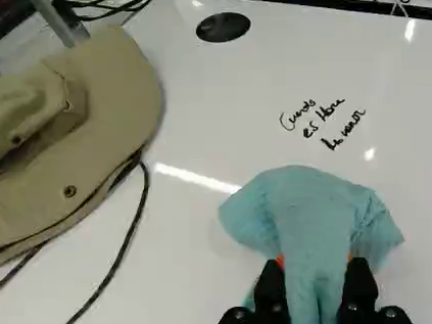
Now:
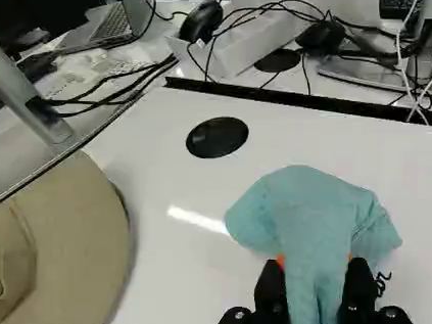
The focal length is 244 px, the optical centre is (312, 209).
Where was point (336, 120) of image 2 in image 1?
[327, 13]
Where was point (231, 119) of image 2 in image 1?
[234, 14]
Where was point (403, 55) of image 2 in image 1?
out of view
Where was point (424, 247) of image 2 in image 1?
[392, 95]
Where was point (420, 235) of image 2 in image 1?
[390, 88]
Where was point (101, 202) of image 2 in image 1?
[135, 61]
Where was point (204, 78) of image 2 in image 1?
out of view
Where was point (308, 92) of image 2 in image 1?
out of view
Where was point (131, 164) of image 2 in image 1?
[151, 47]
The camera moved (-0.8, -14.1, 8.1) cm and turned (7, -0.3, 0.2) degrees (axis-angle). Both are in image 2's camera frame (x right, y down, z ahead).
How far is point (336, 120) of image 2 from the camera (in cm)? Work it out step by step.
In image 1: (327, 13)
Lens distortion: small
Corrected for the turn = (327, 13) rotated by (-7, 0.3, -0.2) degrees = (326, 58)
Disparity in y = 58 - 120 = -62 px
Pixels from centre = 58 - 209 = -151 px
Depth = (focal length × move down - pixels from centre × move ahead) / disparity = (244 × (-14.1) - (-151) × 8.1) / (-62) = (-3440.4 - (-1223.1)) / (-62) = -2217.3 / (-62) = 35.8 cm
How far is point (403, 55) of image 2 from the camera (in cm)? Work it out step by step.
In image 1: out of view, so can't triangulate
Depth by eye ≈ 34.1 cm
